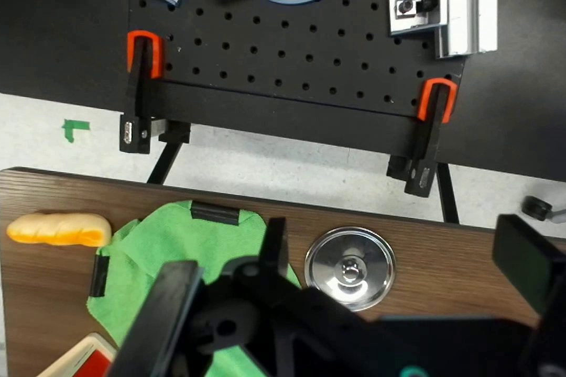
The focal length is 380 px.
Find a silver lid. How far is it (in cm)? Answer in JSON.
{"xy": [349, 262], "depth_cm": 41.6}
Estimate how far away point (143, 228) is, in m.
0.394
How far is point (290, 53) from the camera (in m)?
0.358
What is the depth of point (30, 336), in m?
0.449
